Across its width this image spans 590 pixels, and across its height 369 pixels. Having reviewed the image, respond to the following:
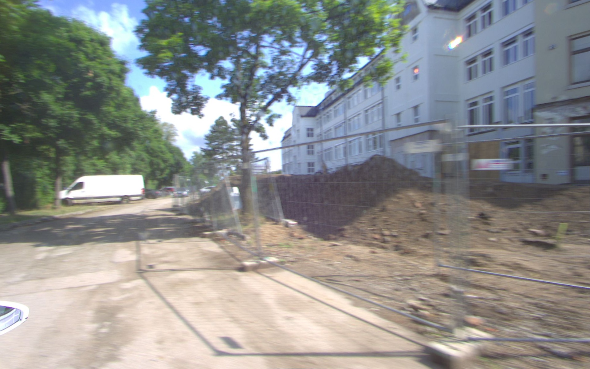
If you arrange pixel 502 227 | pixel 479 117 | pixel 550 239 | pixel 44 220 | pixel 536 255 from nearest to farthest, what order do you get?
pixel 536 255
pixel 550 239
pixel 502 227
pixel 44 220
pixel 479 117

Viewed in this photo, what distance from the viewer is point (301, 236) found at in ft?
27.4

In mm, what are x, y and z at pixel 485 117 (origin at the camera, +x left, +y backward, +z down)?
(-16934, -26942, -6235)

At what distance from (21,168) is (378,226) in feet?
85.7

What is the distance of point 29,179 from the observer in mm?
23276

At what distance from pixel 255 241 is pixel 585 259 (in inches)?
263

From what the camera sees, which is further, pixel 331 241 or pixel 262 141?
pixel 262 141

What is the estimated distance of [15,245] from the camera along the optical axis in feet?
25.4

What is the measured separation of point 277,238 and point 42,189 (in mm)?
24953

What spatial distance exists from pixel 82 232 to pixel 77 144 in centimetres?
1020

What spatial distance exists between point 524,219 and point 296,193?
7652mm

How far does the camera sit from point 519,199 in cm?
886

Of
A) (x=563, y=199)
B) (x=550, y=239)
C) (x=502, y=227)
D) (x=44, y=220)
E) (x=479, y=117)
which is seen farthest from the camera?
(x=479, y=117)

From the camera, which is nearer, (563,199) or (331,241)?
(331,241)

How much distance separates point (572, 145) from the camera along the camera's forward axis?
1645 cm

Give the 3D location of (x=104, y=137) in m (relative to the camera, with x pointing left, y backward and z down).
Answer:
(11.65, -18.39, -3.05)

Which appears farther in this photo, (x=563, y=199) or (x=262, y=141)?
(x=262, y=141)

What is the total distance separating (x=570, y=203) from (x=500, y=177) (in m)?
20.0

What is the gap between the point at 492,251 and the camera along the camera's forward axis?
605cm

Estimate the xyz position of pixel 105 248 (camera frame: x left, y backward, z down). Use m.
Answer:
(4.62, -7.35, 1.36)

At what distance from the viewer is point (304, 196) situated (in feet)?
38.5

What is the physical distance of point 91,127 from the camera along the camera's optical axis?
17172 mm

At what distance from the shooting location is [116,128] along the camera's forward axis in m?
18.7
